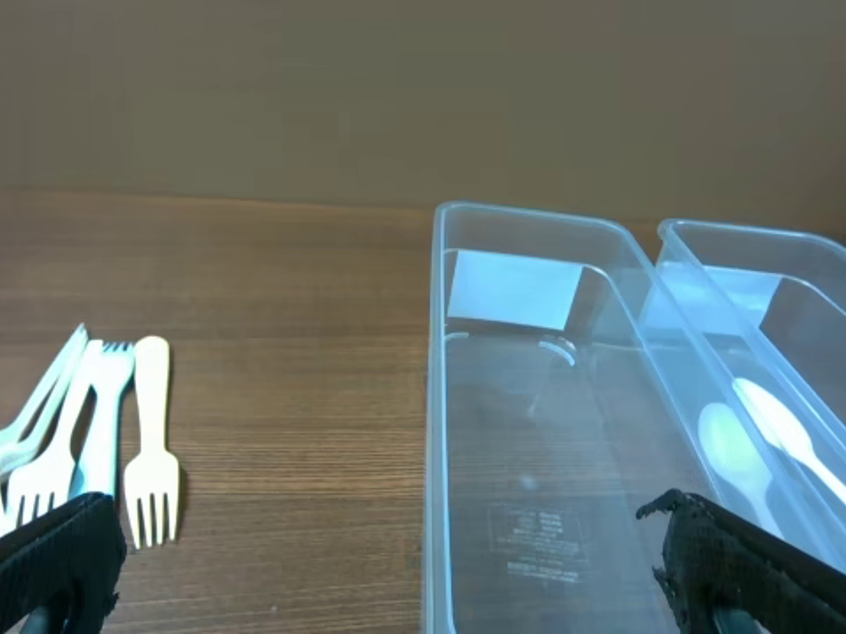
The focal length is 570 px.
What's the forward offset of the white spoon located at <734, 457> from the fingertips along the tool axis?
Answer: Roughly 6.3 in
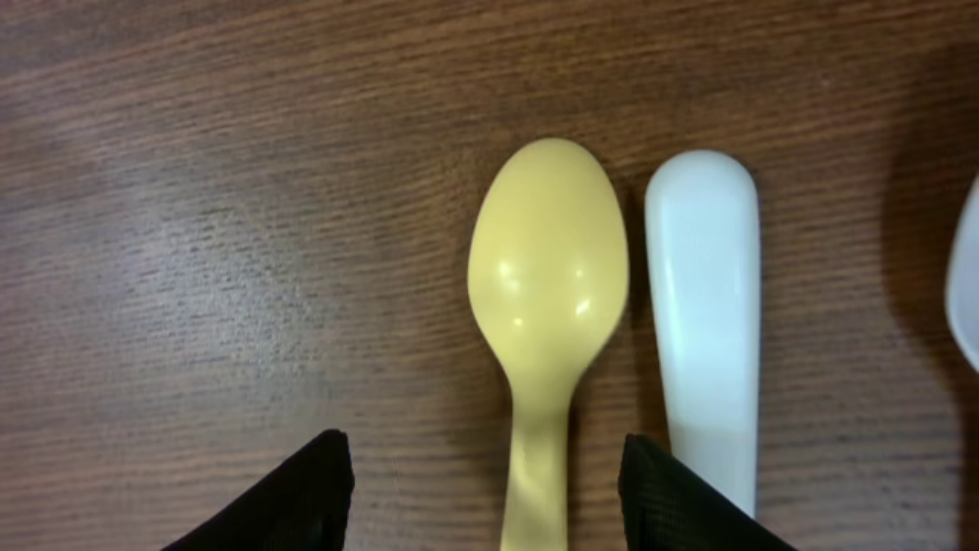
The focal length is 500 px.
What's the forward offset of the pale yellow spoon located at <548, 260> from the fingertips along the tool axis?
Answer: Roughly 0.9 in
